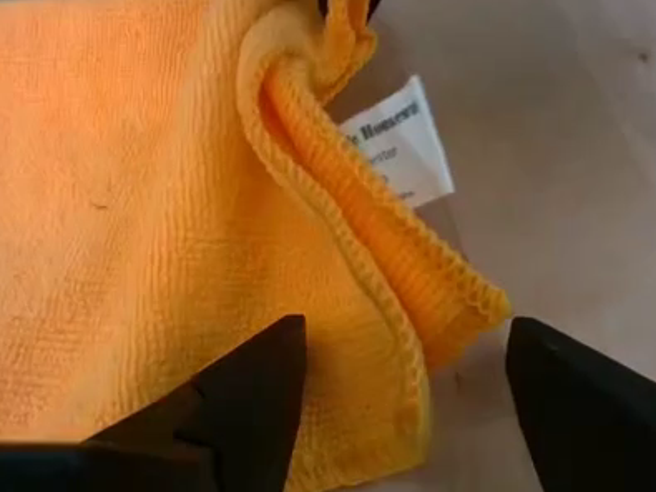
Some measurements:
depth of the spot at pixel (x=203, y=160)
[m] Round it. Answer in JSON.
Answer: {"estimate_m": 0.12}
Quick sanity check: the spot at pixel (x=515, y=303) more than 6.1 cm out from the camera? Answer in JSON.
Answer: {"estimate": true}
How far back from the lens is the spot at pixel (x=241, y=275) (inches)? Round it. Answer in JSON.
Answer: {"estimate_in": 5}
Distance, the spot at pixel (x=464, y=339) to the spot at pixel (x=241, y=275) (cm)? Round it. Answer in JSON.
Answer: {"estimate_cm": 5}
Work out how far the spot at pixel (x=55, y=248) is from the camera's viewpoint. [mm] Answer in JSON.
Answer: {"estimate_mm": 138}
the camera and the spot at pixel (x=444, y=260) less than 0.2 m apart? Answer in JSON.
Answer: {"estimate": true}
